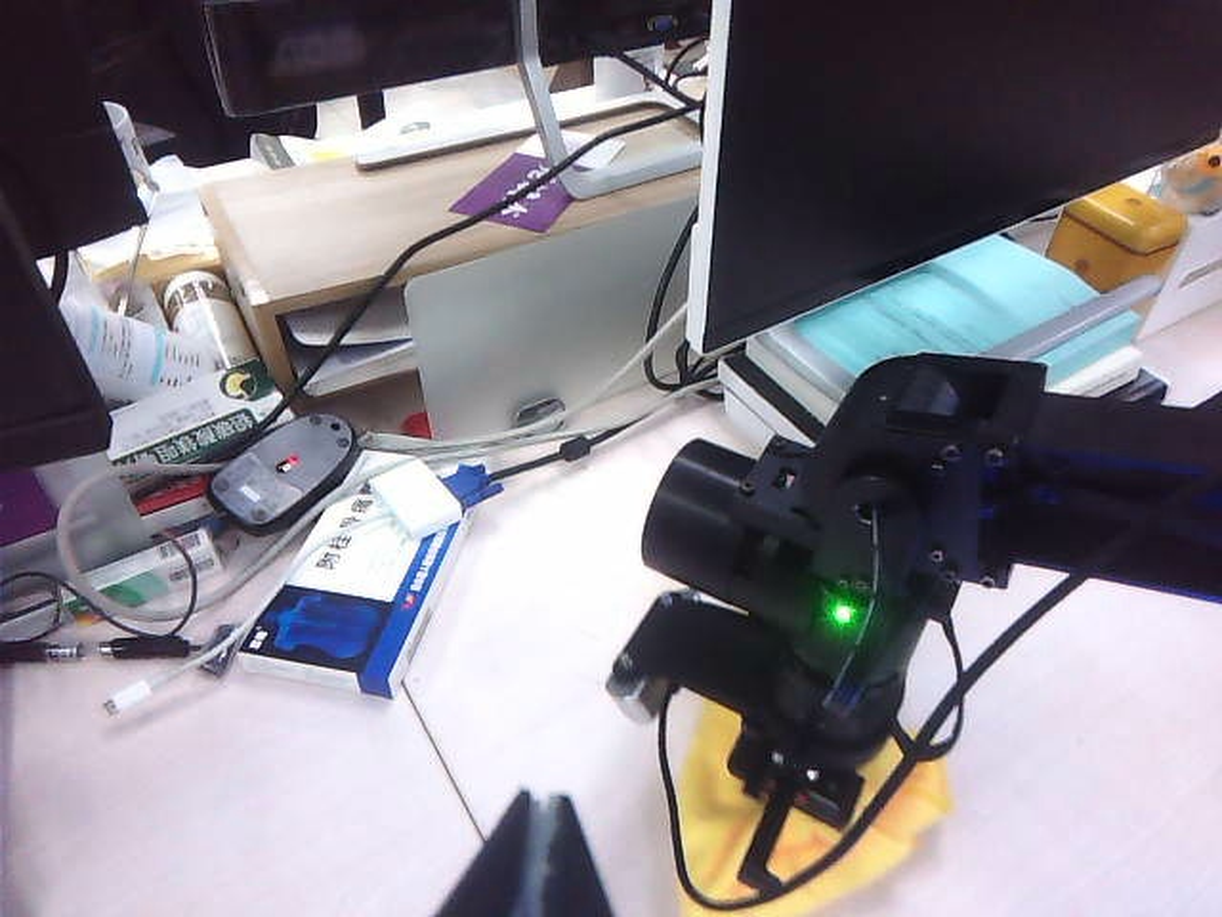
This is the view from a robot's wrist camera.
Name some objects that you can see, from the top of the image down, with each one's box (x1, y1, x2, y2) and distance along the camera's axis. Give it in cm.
- computer monitor: [687, 0, 1222, 352]; 46.1 cm
- computer monitor: [204, 0, 708, 115]; 60.1 cm
- computer monitor: [0, 0, 145, 470]; 53.1 cm
- wooden monitor stand: [200, 118, 699, 390]; 67.6 cm
- purple card: [451, 153, 573, 233]; 70.8 cm
- yellow box: [1046, 183, 1188, 292]; 72.3 cm
- silver laptop: [405, 199, 695, 437]; 64.3 cm
- white bottle: [162, 271, 258, 369]; 72.7 cm
- white cable adapter: [369, 460, 462, 541]; 59.9 cm
- purple card: [0, 470, 57, 546]; 50.9 cm
- blue white box: [239, 489, 470, 697]; 55.2 cm
- black pen: [0, 642, 86, 665]; 54.4 cm

